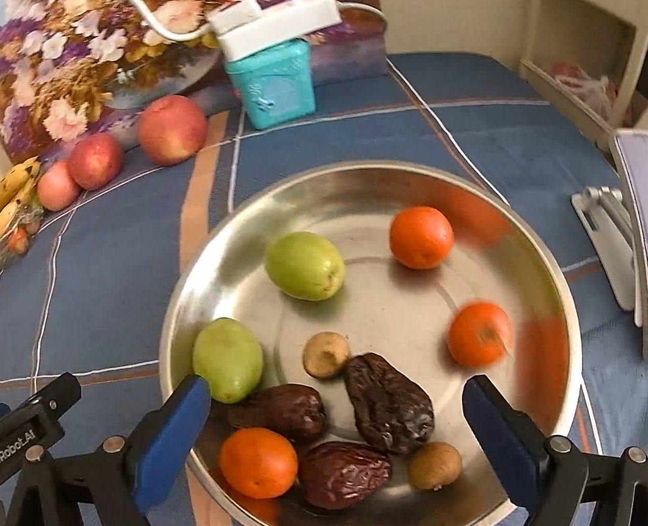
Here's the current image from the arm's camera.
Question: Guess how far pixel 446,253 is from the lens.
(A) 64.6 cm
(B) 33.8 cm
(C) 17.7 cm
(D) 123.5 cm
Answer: (C) 17.7 cm

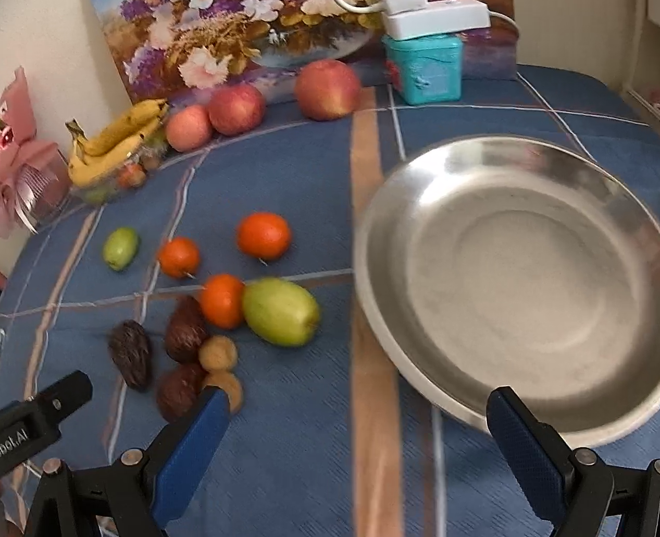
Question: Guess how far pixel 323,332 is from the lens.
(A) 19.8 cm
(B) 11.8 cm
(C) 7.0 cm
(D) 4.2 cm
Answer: (A) 19.8 cm

